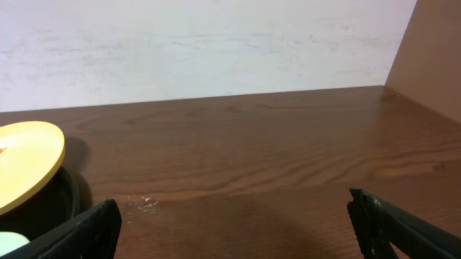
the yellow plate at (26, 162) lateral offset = left by 0.314 m
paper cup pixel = not in frame
